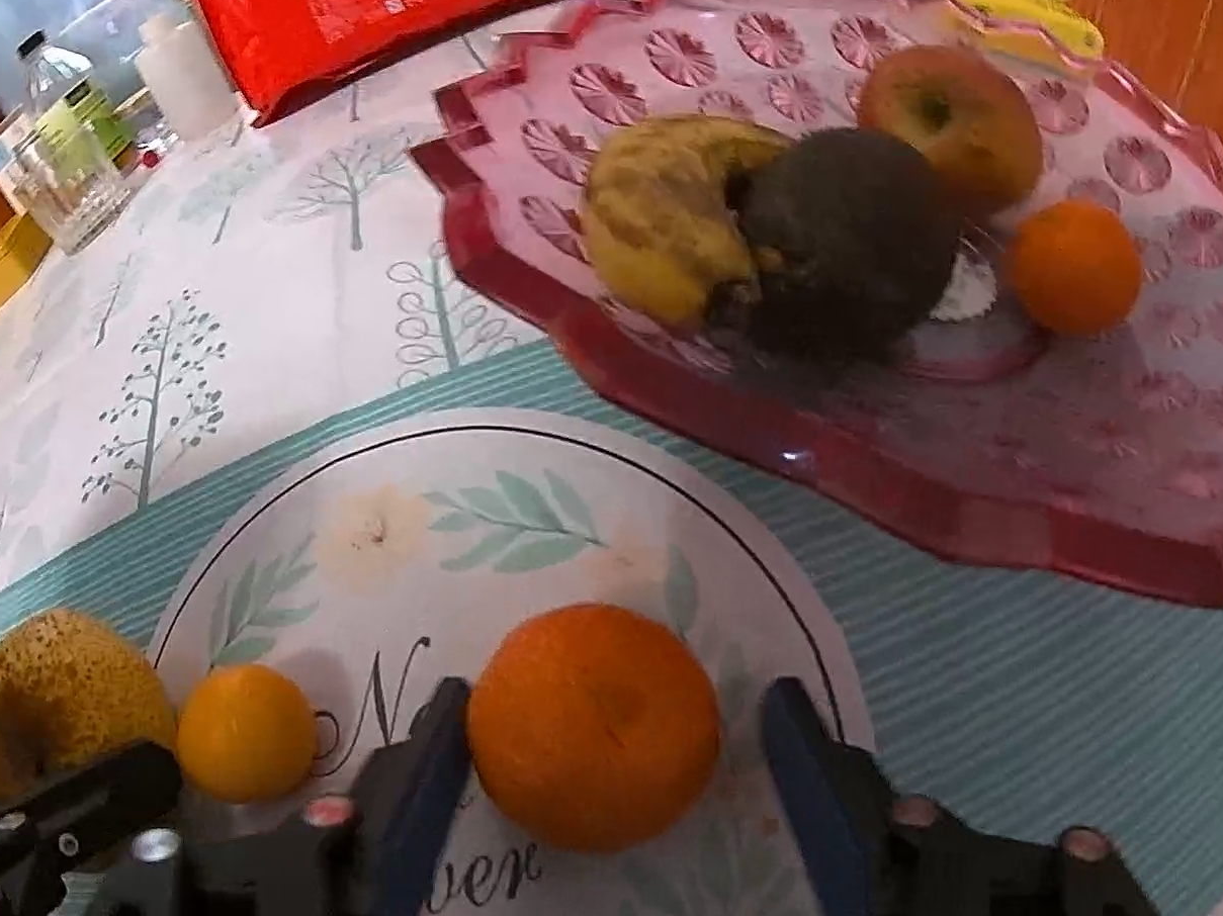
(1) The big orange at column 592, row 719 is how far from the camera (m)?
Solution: about 0.094 m
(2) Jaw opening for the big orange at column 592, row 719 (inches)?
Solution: about 1.7 in
